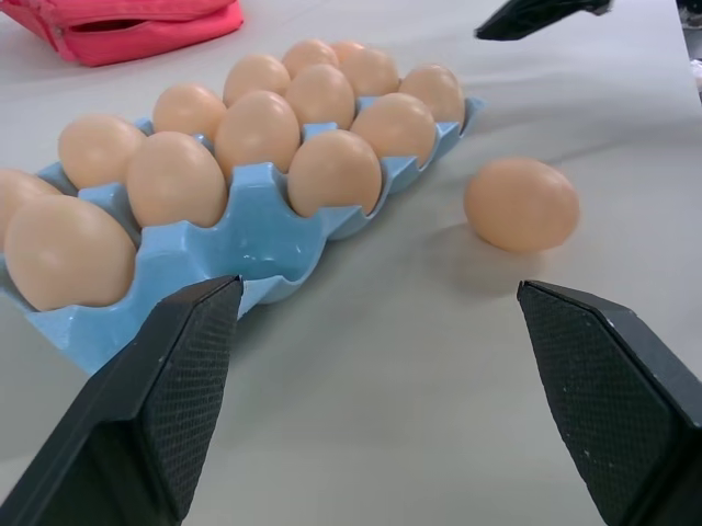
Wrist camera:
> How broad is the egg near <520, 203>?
Somewhere near 0.044 m.
